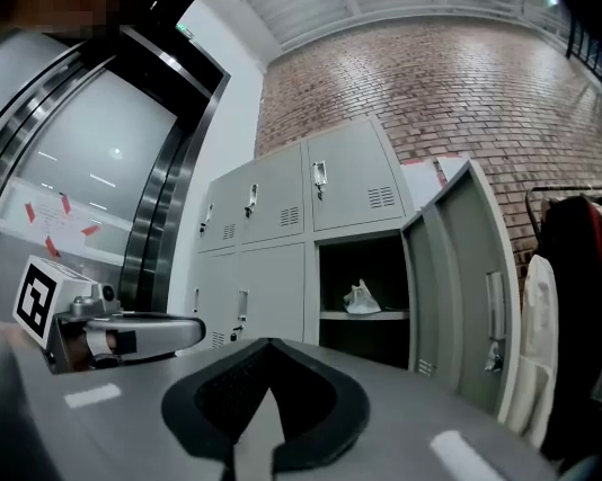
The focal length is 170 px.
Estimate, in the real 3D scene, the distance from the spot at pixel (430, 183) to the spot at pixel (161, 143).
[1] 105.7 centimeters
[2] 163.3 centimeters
[2] 163.3 centimeters
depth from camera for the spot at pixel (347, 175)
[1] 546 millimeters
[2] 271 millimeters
[1] 546 millimeters
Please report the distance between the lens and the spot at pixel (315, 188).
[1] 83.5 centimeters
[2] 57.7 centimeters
[2] 57.7 centimeters
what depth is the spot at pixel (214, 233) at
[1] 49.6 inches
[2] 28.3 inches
[2] 28.3 inches
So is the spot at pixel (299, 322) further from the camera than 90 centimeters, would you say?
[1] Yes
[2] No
[2] No
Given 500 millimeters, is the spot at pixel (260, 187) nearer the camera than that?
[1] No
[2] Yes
[1] No
